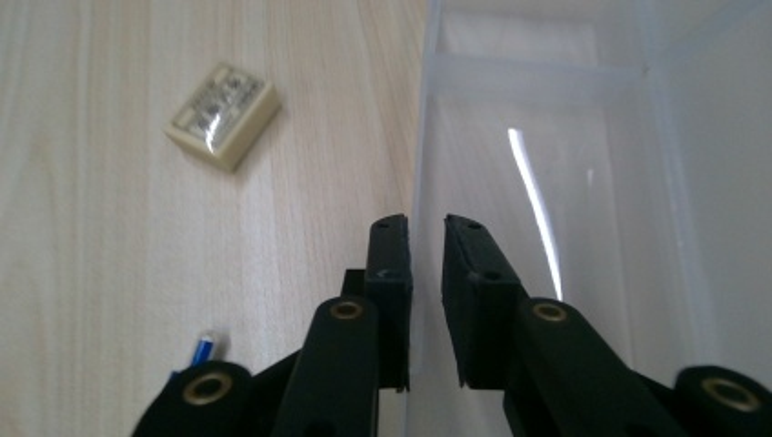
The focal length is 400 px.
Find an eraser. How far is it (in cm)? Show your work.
Position in the image: (215, 126)
Edge pixels: (195, 153), (252, 76)
Span in the image = sqrt((252 - 195)^2 + (153 - 76)^2) = 96 px
Physical span: about 3.2 cm
Depth = focal length * physical span / span in the image = 400 * 3.2 / 96 = 13.3 cm
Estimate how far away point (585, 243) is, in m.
0.128
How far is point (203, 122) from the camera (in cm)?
12.6
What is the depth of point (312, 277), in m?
0.123
